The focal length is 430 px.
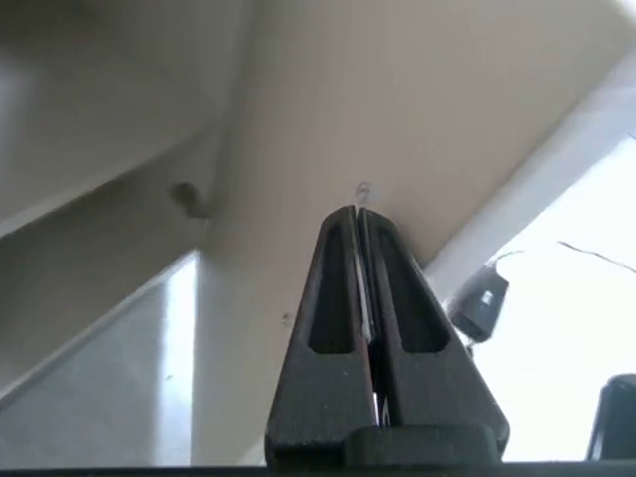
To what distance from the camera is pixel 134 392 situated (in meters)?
0.678

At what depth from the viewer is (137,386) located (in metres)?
0.683

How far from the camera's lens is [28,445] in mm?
586

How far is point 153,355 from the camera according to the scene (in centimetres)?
71.7

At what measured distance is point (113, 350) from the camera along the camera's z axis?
69.6cm

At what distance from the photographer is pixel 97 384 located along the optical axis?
66.1 cm

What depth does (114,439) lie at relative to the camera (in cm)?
63.4
